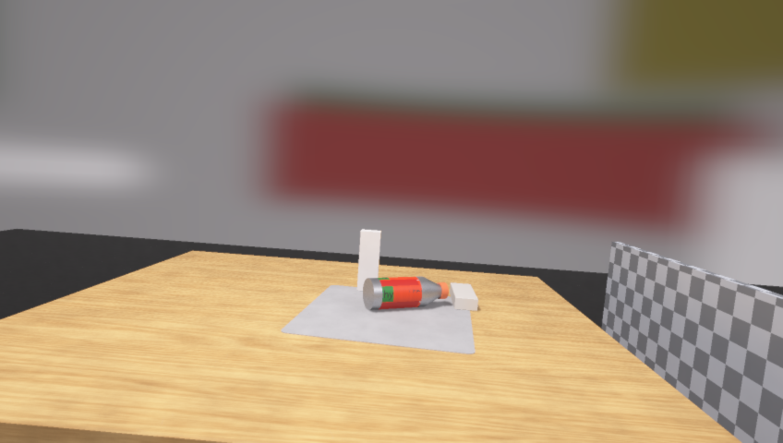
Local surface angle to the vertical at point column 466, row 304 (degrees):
0
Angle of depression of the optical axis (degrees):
6
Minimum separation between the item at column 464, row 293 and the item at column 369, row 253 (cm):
15
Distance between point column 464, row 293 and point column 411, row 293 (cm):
12
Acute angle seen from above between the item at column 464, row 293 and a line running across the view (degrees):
87
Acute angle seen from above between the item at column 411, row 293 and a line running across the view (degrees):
24
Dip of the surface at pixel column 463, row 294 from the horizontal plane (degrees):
2
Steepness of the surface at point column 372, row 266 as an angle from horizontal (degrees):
89
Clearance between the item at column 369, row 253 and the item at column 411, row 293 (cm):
8
